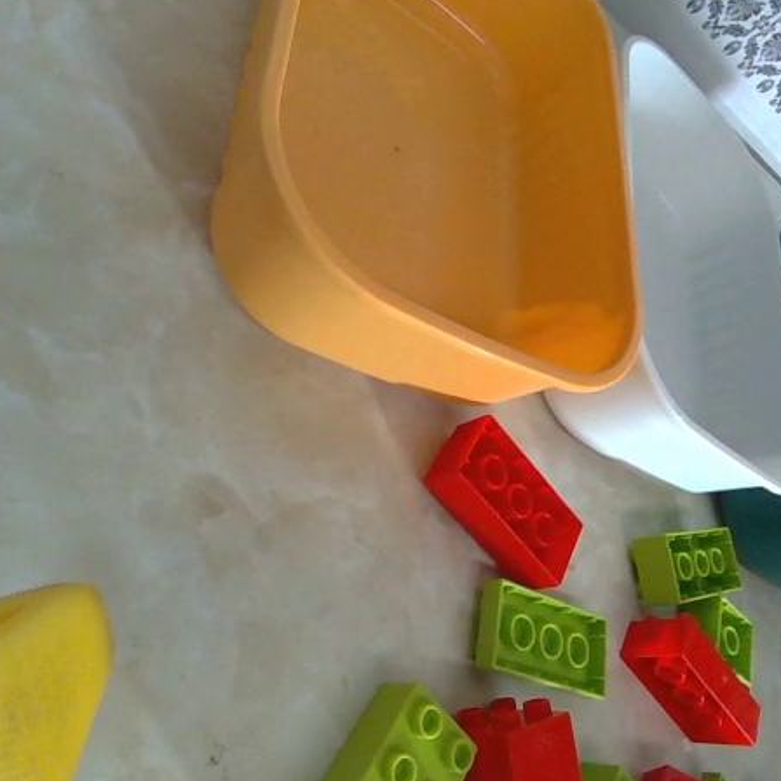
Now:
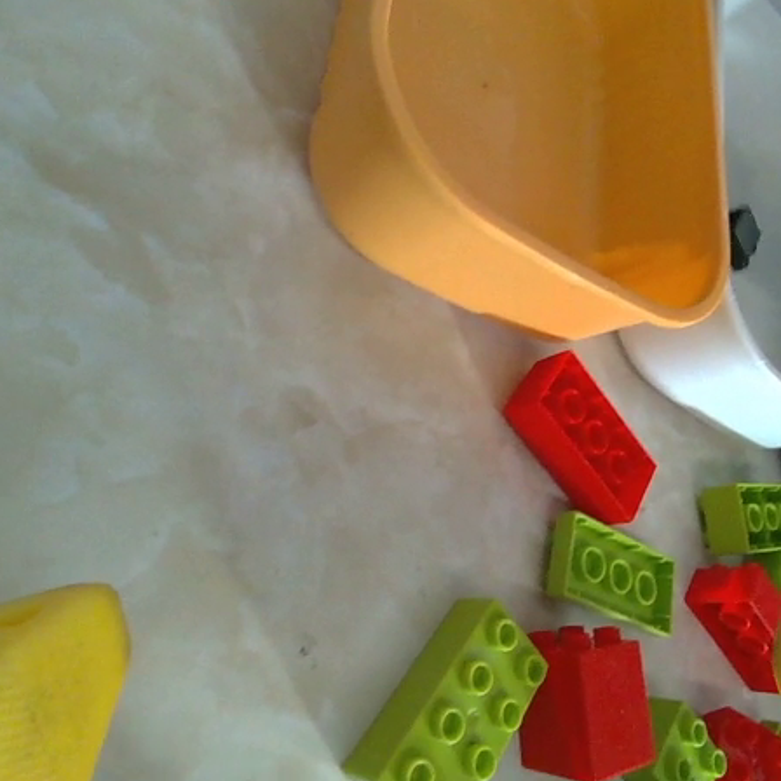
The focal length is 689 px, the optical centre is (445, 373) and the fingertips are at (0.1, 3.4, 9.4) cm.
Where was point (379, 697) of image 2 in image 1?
out of view
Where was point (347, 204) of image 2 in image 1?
[251, 283]
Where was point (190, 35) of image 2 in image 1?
[80, 113]
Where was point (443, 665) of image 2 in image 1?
[366, 759]
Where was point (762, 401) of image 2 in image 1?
[682, 452]
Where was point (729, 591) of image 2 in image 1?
[663, 645]
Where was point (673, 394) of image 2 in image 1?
[599, 446]
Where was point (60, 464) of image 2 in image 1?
out of view
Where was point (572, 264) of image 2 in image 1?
[480, 339]
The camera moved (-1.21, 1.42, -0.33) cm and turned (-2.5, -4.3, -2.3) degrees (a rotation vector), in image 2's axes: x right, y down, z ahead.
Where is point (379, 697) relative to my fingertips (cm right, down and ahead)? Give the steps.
Match in image 1: out of view, so can't triangulate
Estimated depth: about 20.3 cm
Right of the camera = (x - centre x) * depth / focal length = (379 - 445) * 20.3 / 689 = -1.9 cm
Down from the camera = (y - centre y) * depth / focal length = (697 - 373) * 20.3 / 689 = 9.5 cm
Offset = (right, down, depth) - fingertips = (-1.9, 9.5, 20.3) - (0.1, 3.4, 9.4) = (-2.0, 6.1, 10.9) cm
Between the fingers? no
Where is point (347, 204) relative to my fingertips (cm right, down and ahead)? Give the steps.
Match in image 1: (251, 283)
Lens distortion: small
Without the rotation = (251, 283) rotated by (2.5, 4.3, 2.3) degrees = (309, 247)
Parallax in y = 247 - 204 = 43 px
Pixels from centre = 247 - 373 = -126 px
Depth = (focal length * move down - pixels from centre * move ahead) / parallax = (689 * 1.42 - (-126) * (-0.33)) / 43 = (978.38 - 41.58) / 43 = 936.8 / 43 = 21.8 cm
Right of the camera = (x - centre x) * depth / focal length = (347 - 445) * 21.8 / 689 = -3.1 cm
Down from the camera = (y - centre y) * depth / focal length = (204 - 373) * 21.8 / 689 = -5.3 cm
Offset = (right, down, depth) - fingertips = (-3.1, -5.3, 21.8) - (0.1, 3.4, 9.4) = (-3.2, -8.7, 12.4) cm
Between the fingers? no
